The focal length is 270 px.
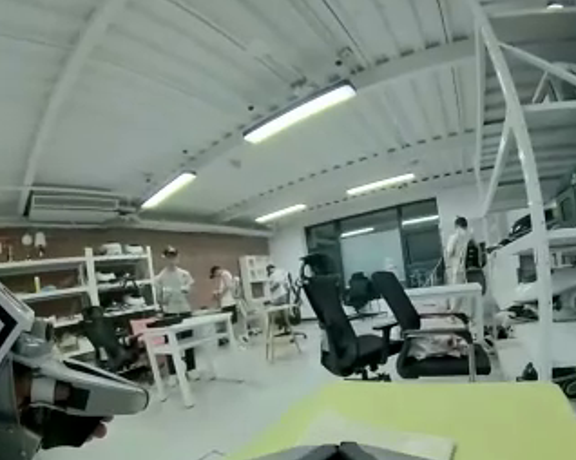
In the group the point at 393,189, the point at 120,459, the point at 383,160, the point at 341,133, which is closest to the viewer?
the point at 120,459

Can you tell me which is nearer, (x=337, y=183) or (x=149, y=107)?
(x=149, y=107)

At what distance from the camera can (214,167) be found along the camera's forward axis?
4.284m

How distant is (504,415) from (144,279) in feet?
16.131

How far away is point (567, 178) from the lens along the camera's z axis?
2.294 feet

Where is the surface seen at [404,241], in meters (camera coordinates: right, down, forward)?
(2.125, 0.148, 4.771)

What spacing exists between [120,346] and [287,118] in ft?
10.387

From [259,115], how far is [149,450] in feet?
10.839

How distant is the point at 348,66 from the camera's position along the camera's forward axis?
247.3 centimetres

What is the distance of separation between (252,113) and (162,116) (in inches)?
37.08

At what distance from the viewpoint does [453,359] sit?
3.793ft

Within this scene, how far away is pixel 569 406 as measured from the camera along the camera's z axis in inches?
10.20

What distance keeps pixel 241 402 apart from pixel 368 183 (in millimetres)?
4002

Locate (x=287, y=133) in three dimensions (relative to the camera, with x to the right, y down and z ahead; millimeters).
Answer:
(-31, -1246, 3628)

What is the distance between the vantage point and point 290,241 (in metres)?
5.613

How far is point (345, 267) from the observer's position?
5.229 metres

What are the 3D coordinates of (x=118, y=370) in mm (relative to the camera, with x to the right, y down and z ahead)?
(-2199, 1586, 2938)

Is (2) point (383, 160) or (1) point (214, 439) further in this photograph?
(2) point (383, 160)

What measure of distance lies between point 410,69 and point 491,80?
1325 millimetres

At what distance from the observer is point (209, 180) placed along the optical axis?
466.1 centimetres

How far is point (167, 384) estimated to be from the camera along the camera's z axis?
2839 mm

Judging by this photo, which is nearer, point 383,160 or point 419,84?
point 419,84

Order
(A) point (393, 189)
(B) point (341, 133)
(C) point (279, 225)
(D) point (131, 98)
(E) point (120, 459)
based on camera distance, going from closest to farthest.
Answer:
(E) point (120, 459) → (D) point (131, 98) → (B) point (341, 133) → (A) point (393, 189) → (C) point (279, 225)
